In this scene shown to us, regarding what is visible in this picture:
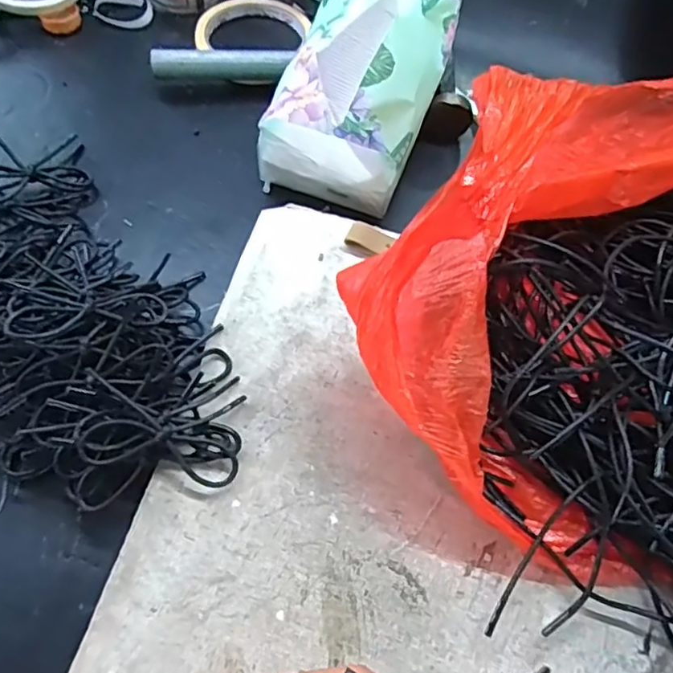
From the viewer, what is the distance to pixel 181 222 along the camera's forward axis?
39.7cm

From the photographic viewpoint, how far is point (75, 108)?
17.22 inches

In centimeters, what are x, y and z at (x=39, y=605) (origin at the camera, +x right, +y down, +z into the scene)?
(-13.6, 12.3, 28.1)

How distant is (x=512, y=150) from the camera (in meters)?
0.243

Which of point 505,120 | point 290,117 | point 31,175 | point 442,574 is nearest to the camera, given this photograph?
point 505,120

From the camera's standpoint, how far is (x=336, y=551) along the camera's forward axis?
0.913 feet

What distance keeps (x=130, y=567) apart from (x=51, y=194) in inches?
9.75

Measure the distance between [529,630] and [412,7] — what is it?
34.4cm

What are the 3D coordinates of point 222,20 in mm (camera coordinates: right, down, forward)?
(-95, -263, 493)

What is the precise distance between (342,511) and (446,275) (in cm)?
12.2

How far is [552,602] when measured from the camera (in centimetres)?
27.3

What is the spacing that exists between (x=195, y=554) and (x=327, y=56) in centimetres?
26.1

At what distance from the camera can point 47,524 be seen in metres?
0.300

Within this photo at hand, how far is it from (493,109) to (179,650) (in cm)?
26.4

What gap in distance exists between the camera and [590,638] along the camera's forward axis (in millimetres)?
266

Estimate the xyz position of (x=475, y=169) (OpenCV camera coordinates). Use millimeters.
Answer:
(54, -65, 230)

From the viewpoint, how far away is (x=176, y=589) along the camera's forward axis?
267mm

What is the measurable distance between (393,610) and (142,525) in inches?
4.72

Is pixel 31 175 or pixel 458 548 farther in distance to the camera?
pixel 31 175

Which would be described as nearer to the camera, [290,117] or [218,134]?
[290,117]

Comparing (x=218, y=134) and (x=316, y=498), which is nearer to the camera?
(x=316, y=498)

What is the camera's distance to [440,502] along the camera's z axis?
29.2cm

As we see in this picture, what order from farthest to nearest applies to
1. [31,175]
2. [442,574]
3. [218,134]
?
[218,134]
[31,175]
[442,574]
